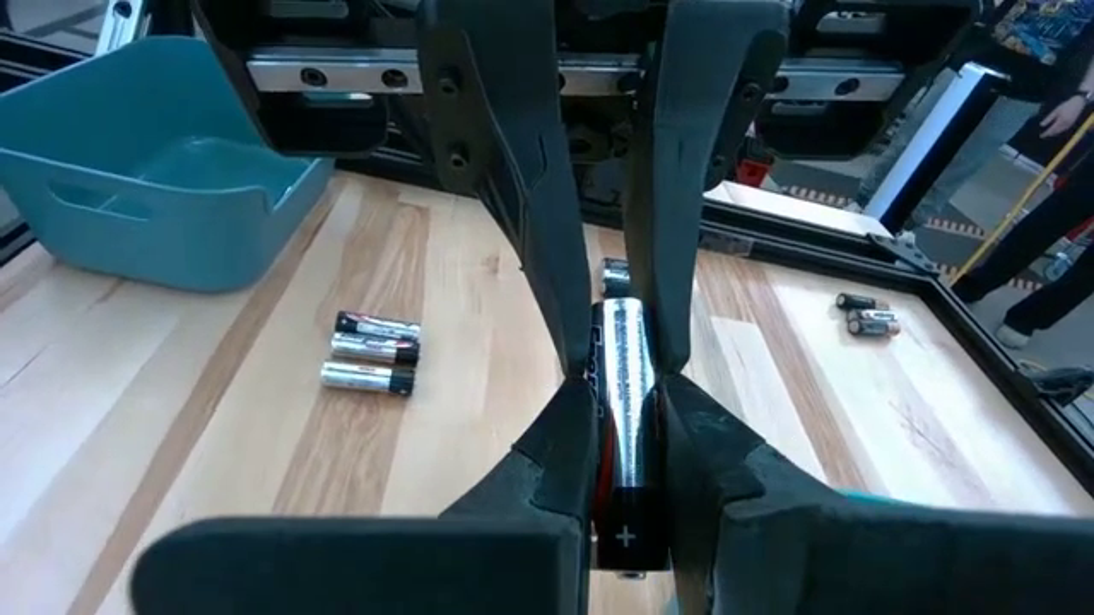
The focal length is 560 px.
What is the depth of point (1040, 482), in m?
0.40
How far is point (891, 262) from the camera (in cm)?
59.8
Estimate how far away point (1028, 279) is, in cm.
298.0
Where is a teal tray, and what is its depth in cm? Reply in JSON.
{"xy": [154, 193], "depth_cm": 27.3}
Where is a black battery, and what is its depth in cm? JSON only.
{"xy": [848, 301], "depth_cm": 50.8}
